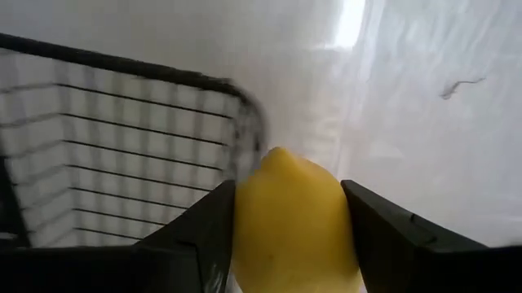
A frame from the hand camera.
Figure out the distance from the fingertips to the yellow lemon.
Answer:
The gap is 25 mm.
